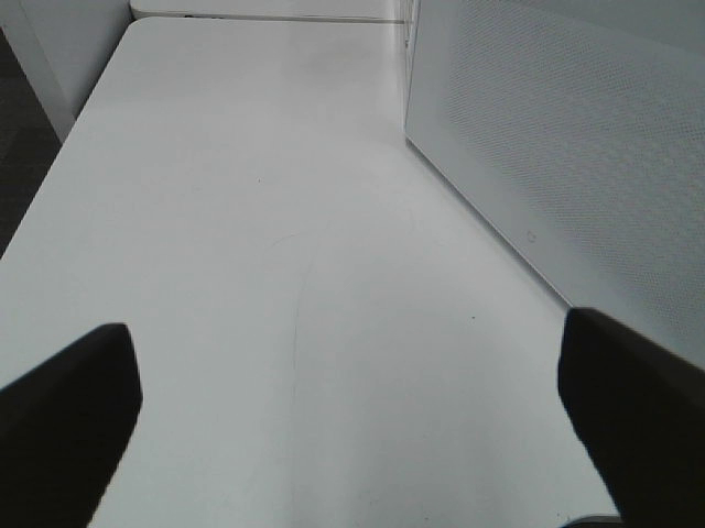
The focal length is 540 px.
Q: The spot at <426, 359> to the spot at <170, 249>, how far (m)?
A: Roughly 0.230 m.
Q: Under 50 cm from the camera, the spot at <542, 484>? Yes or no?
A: Yes.
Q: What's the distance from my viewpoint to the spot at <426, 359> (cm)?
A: Roughly 39.4 cm.
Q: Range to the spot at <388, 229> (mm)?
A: Roughly 474 mm.
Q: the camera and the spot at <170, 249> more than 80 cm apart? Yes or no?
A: No.
